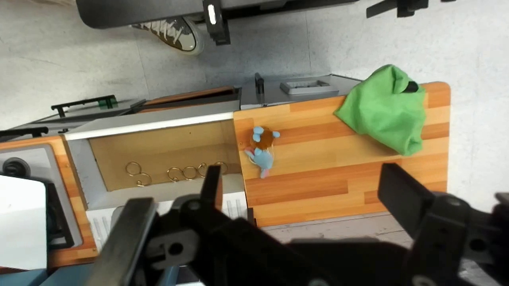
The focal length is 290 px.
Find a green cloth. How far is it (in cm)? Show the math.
Pixel: (387, 111)
Opposite edges: (357, 84), (421, 134)
Size in the image = sqrt((421 - 357)^2 + (134 - 84)^2) = 81 px
Real size: about 13.5 cm
Depth = focal length * real size / size in the image = 290 * 13.5 / 81 = 48.3 cm
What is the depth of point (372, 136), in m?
0.503
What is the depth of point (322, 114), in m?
0.531
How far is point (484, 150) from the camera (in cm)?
116.1
